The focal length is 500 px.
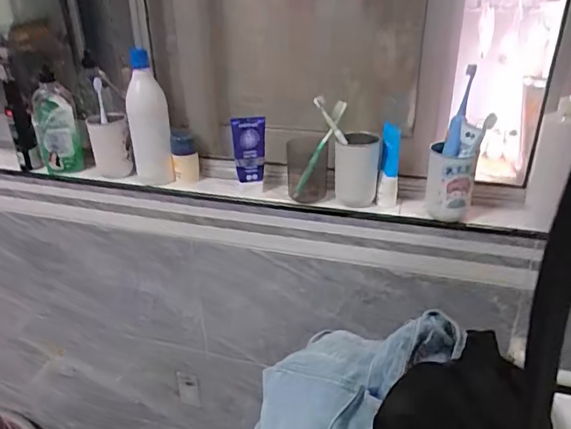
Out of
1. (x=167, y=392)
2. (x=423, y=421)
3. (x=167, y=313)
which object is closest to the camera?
(x=423, y=421)

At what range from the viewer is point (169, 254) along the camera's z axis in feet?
3.581

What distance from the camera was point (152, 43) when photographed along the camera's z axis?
98.1 cm

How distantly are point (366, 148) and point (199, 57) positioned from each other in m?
0.351

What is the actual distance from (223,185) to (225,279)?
8.10 inches

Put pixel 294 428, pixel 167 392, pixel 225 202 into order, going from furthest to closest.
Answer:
pixel 167 392 → pixel 225 202 → pixel 294 428

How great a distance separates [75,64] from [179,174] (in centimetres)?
36.0

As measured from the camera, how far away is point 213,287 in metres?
1.094

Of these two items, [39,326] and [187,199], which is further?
[39,326]

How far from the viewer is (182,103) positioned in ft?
3.406

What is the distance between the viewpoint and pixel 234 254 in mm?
1038

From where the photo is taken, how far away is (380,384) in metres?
0.640

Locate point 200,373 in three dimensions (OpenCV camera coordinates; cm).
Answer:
(-20.8, 39.0, 123.5)

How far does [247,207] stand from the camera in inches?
38.43

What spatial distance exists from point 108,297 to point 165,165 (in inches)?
15.76

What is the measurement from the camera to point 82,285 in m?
1.231

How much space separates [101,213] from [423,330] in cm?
74.0

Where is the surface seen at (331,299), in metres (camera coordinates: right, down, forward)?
(0.092, 0.169, 1.005)

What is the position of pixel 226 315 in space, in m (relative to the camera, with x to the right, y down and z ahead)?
(-0.130, 0.222, 1.113)

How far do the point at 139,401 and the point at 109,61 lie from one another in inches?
34.93

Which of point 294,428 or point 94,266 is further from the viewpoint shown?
point 94,266

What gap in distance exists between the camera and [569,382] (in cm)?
84.5
